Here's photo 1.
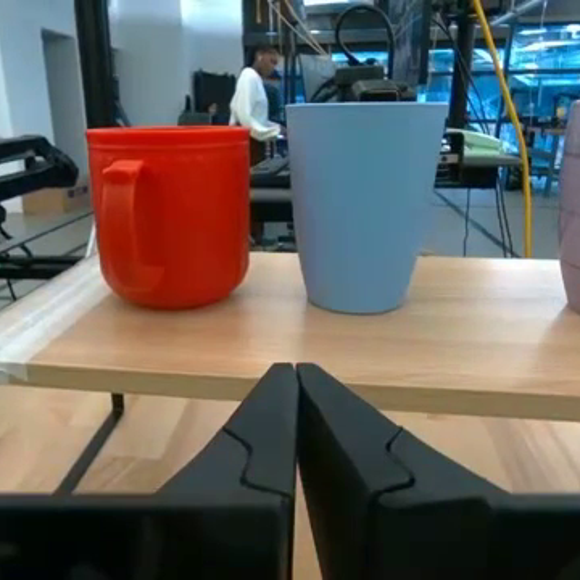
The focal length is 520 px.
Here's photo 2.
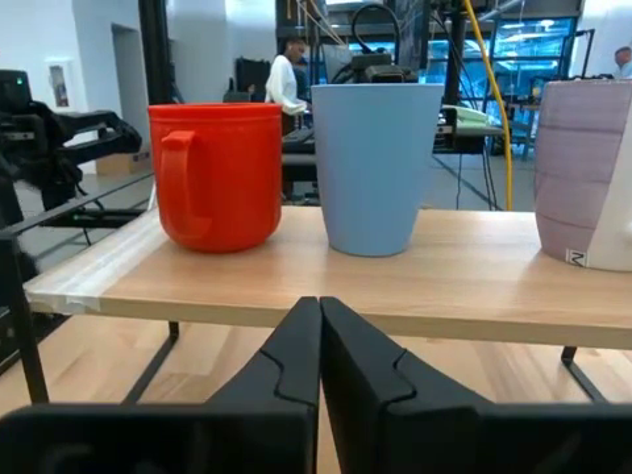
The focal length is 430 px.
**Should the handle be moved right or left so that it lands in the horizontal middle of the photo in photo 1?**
right

